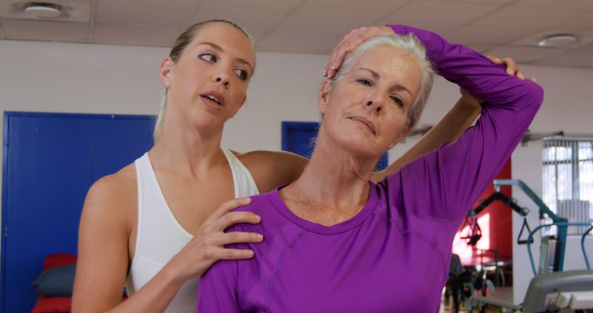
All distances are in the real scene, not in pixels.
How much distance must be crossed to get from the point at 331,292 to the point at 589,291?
3.68 m

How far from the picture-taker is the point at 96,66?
19.6 feet

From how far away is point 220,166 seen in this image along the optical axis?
160 centimetres

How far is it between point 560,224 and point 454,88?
6.03 ft

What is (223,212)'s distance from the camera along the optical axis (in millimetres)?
1259

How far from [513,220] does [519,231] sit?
115mm

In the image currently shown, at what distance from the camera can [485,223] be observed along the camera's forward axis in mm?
7882

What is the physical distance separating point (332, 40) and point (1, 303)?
338 cm

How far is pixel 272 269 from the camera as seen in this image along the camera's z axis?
1.20 metres

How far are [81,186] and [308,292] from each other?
5.08 m

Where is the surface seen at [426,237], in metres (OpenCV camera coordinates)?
(0.24, 0.15, 1.31)

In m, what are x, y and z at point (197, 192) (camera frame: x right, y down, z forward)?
(-0.21, 0.08, 1.52)

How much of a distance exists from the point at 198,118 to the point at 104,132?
4.72 metres

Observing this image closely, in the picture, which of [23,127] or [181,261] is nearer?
[181,261]

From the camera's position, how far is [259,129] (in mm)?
6240

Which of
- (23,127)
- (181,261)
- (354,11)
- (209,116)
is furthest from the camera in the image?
(23,127)

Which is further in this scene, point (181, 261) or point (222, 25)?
point (222, 25)

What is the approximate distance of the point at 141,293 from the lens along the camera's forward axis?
4.10 ft

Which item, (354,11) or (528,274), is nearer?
(354,11)

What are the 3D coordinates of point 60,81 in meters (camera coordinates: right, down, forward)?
(-1.94, -0.62, 5.90)

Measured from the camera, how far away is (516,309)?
15.1 feet

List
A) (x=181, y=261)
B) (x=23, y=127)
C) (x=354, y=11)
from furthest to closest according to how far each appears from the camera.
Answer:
(x=23, y=127)
(x=354, y=11)
(x=181, y=261)

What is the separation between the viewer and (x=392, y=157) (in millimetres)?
6457
